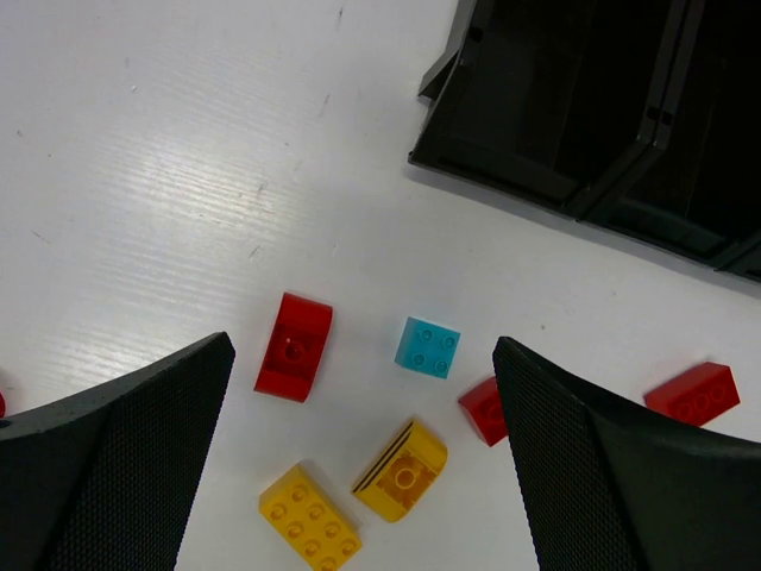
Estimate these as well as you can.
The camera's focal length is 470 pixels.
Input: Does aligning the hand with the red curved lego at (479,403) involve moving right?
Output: yep
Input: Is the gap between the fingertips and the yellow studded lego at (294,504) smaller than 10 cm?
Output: nope
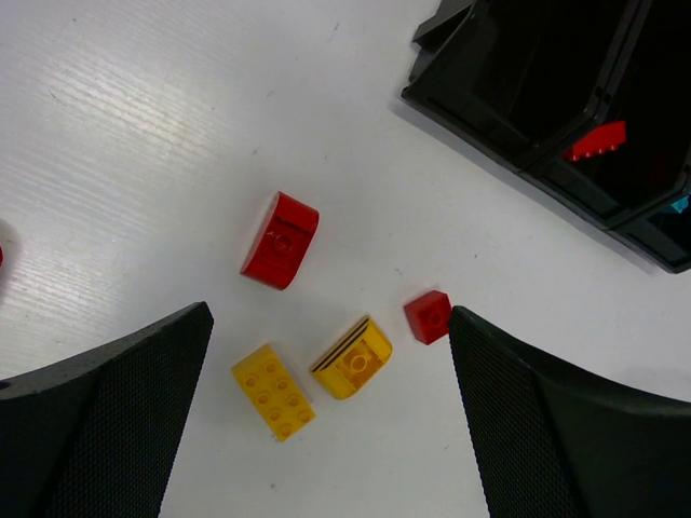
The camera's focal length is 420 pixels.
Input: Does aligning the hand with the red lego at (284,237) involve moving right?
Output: nope
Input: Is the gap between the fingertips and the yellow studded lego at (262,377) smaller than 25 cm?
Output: yep
